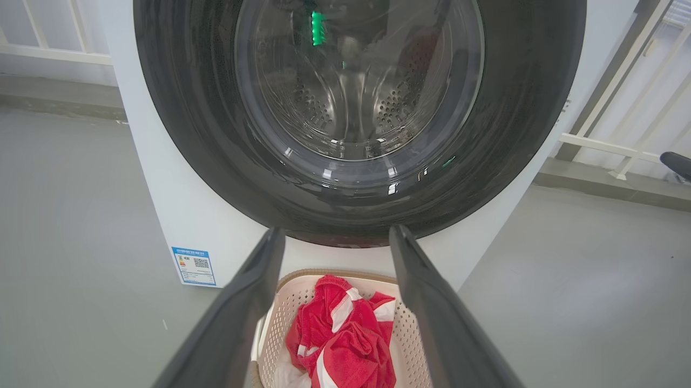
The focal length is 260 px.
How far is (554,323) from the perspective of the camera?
0.684 meters

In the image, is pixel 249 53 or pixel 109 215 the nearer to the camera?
pixel 249 53

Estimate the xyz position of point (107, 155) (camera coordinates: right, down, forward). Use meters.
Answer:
(-0.903, -0.196, 0.942)

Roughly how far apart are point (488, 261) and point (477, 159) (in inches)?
23.61

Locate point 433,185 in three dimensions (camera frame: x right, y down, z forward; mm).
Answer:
(127, -33, 390)

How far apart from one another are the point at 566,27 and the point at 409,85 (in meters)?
0.176

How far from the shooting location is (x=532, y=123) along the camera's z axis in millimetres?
322

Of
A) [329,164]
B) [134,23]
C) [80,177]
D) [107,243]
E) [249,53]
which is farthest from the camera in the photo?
[80,177]

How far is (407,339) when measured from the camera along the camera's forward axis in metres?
0.525

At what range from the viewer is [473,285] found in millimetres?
743

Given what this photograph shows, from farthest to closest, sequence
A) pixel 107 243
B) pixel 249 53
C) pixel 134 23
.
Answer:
pixel 107 243 → pixel 249 53 → pixel 134 23

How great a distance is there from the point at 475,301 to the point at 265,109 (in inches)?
27.11

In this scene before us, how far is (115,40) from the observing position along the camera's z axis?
0.295 m

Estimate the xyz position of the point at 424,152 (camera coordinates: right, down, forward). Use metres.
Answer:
(0.118, -0.086, 0.409)

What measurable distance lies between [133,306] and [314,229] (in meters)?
0.455

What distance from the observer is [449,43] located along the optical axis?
1.036ft

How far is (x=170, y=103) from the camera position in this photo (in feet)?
1.015

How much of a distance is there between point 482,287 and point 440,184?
0.509 meters

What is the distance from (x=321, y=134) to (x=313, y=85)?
7.3 centimetres

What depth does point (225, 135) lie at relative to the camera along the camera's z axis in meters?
0.348

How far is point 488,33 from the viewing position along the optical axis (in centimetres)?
28.6

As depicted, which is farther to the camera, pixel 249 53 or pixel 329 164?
pixel 329 164

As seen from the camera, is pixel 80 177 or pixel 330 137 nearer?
pixel 330 137
